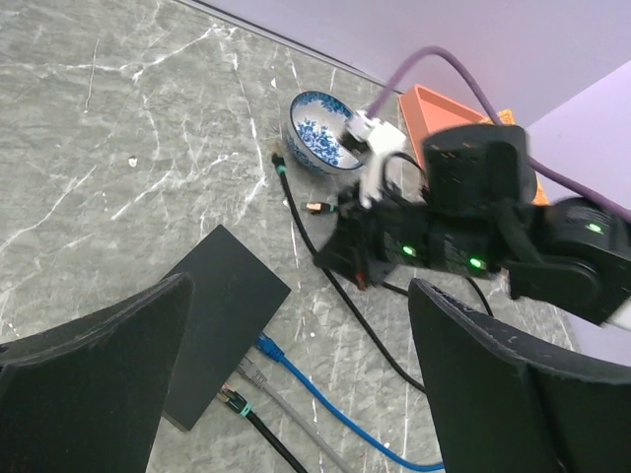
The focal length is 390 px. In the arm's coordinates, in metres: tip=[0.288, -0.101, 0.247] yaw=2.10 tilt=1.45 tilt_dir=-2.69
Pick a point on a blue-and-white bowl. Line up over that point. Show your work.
Blue-and-white bowl: pixel (318, 115)
Where the gripper would land: (157, 382)
Error right in the image ≈ 0.125 m
Error up in the image ≈ 0.356 m
Image right, in the arm's axes = (cos(yaw), sin(yaw)) = (cos(2.10), sin(2.10)) = (-0.505, 0.863)
Image up, in the arm's axes = (-sin(yaw), cos(yaw)) = (-0.863, -0.505)
Move = error right × image right + error up × image up = 0.125 × (-0.505, 0.863) + 0.356 × (-0.863, -0.505) = (-0.370, -0.072) m
New position = tip + move = (0.288, -0.101) + (-0.370, -0.072) = (-0.082, -0.173) m
Length of the move = √((-0.370)² + (-0.072)²) = 0.377 m
Lined up before the move (within 0.02 m)? 0.377 ≥ 0.02, so no
